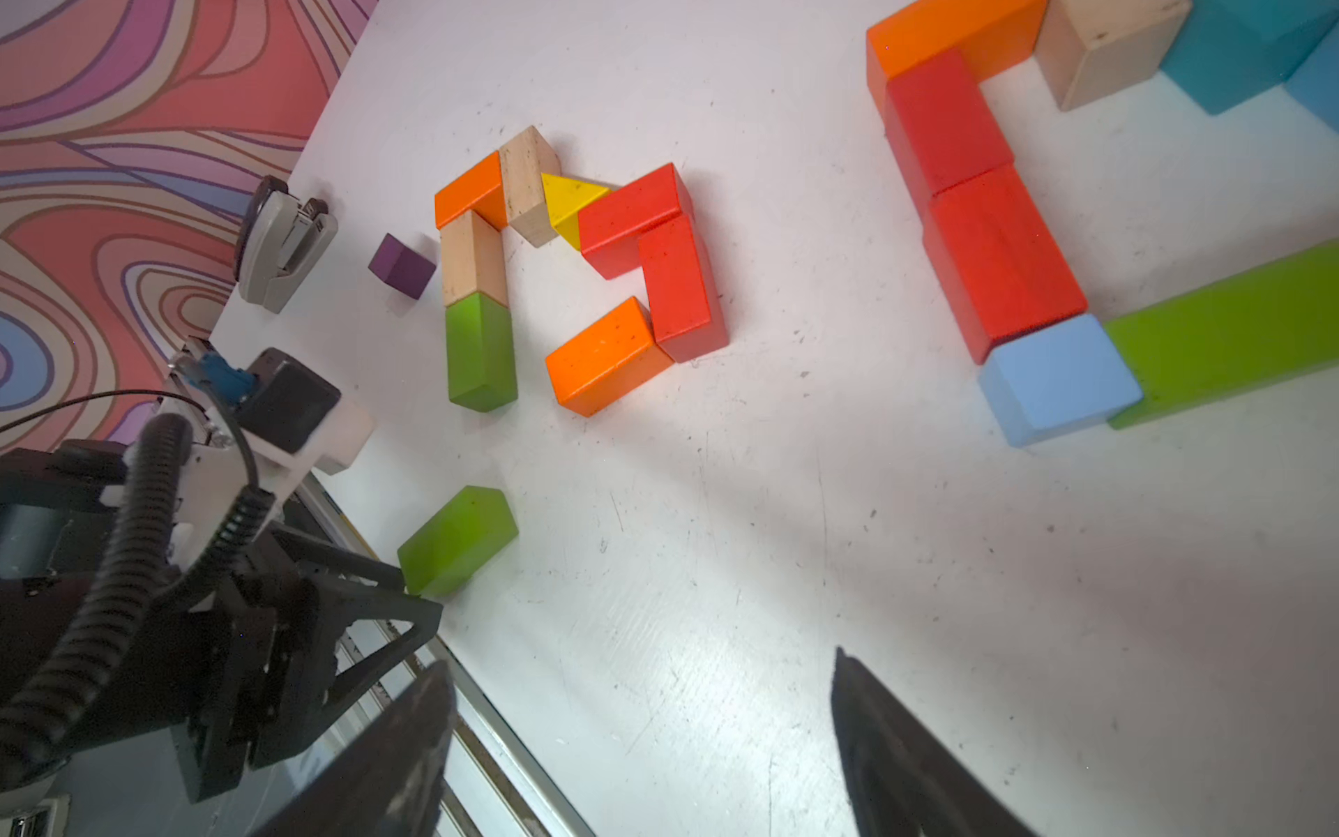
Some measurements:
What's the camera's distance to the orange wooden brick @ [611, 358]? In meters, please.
Approx. 0.239 metres
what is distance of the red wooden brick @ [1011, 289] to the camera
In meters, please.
Approx. 0.167 metres
